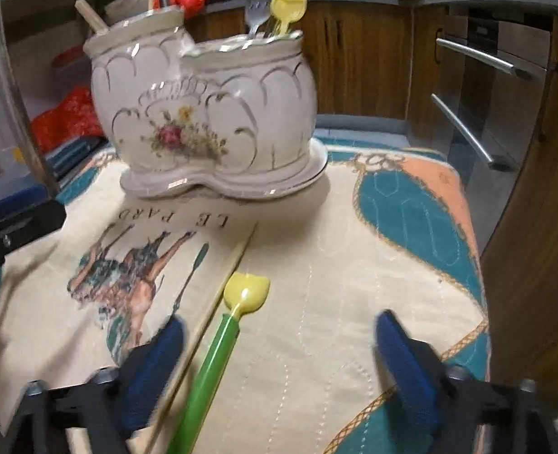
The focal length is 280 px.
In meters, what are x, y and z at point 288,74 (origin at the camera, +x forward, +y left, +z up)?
(0.148, -0.006, 0.090)

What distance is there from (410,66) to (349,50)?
32.6 centimetres

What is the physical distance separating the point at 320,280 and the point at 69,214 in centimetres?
26.3

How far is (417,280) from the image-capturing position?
143 millimetres

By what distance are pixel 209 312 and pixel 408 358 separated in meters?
0.105

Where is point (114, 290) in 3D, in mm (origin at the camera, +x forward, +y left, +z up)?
(158, 109, -41)

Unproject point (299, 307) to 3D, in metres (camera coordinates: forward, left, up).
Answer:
(0.141, -0.011, -0.042)

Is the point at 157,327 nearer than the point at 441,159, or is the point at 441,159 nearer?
the point at 157,327

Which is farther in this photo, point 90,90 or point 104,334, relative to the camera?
point 90,90

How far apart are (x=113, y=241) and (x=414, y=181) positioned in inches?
9.90

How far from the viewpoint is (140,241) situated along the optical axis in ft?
0.632

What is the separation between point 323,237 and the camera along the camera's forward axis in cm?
17.9

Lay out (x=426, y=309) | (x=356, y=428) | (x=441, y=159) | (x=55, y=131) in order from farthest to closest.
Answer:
(x=55, y=131)
(x=441, y=159)
(x=426, y=309)
(x=356, y=428)

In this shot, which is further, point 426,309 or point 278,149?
point 278,149

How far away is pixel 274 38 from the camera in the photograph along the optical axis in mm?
131

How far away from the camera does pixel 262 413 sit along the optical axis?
101 millimetres

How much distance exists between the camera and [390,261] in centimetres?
15.6

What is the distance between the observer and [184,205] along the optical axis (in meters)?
0.220

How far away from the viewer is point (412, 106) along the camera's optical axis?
1220mm

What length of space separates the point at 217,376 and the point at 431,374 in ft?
0.295

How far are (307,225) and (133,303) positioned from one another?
0.125m

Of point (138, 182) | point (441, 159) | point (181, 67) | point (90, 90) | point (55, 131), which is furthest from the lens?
point (90, 90)

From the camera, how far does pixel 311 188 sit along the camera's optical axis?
22.0 centimetres
